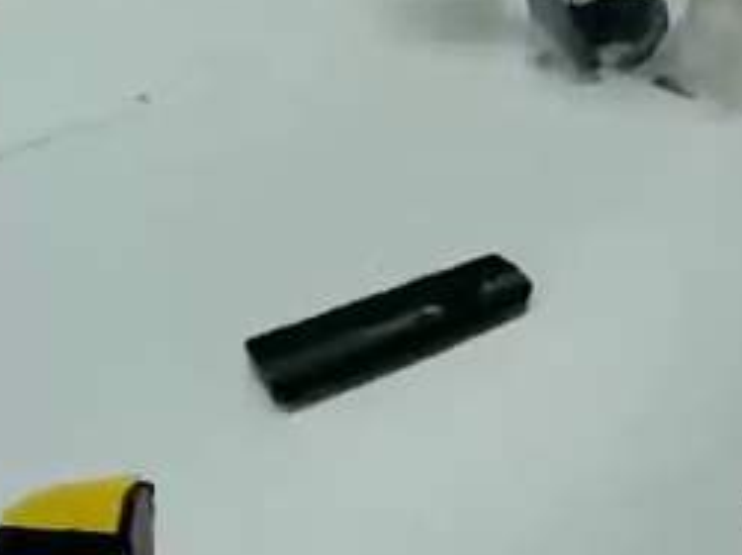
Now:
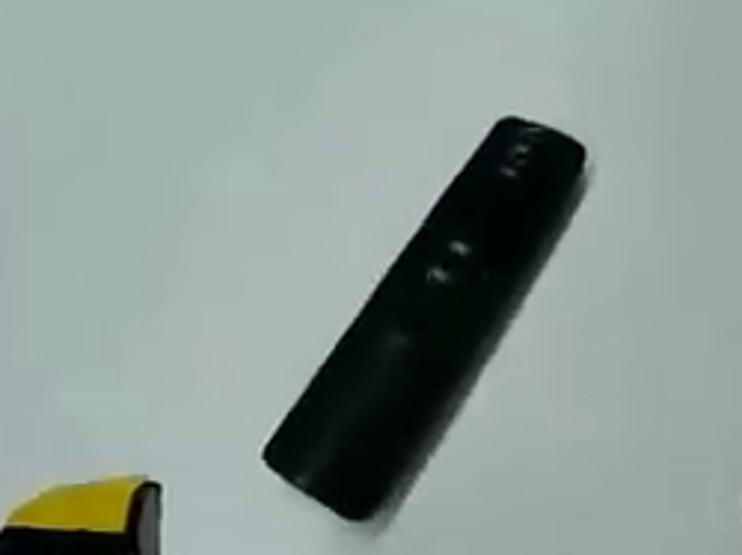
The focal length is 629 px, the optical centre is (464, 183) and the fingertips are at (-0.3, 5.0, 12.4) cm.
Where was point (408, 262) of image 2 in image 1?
[396, 296]
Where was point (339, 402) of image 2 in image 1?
[315, 340]
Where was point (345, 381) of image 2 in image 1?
[329, 333]
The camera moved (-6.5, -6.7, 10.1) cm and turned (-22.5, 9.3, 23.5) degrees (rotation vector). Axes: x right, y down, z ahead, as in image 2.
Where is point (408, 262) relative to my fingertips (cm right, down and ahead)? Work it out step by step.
In image 1: (396, 296)
Lens distortion: small
Corrected for the turn = (396, 296) rotated by (22.5, -9.3, -23.5) degrees = (293, 92)
Shift in y = 92 - 262 = -170 px
Pixels from centre = 92 - 183 = -91 px
Depth = (focal length · move down - pixels from centre · move ahead) / shift = (629 · (-6.7) - (-91) · 10.1) / (-170) = (-4214.3 - (-919.1)) / (-170) = -3295.2 / (-170) = 19.4 cm
Right of the camera = (x - centre x) · depth / focal length = (408 - 464) · 19.4 / 629 = -1.7 cm
Down from the camera = (y - centre y) · depth / focal length = (262 - 183) · 19.4 / 629 = 2.4 cm
From the fingertips = (right, down, depth) - fingertips = (-1.7, 2.4, 19.4) - (-0.3, 5.0, 12.4) = (-1.4, -2.6, 7.0) cm
If I closed now, would that point be between the fingertips? no
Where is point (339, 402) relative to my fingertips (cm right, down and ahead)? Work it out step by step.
In image 1: (315, 340)
Lens distortion: small
Corrected for the turn = (315, 340) rotated by (22.5, -9.3, -23.5) degrees = (238, 165)
Shift in y = 165 - 402 = -237 px
Pixels from centre = 165 - 183 = -18 px
Depth = (focal length · move down - pixels from centre · move ahead) / shift = (629 · (-6.7) - (-18) · 10.1) / (-237) = (-4214.3 - (-181.8)) / (-237) = -4032.5 / (-237) = 17.0 cm
Right of the camera ≈ -3.6 cm
Down from the camera ≈ 6.2 cm
From the fingertips = (right, down, depth) - fingertips = (-3.6, 6.2, 17.0) - (-0.3, 5.0, 12.4) = (-3.3, 1.2, 4.6) cm
If I closed now, would that point be between the fingertips? no
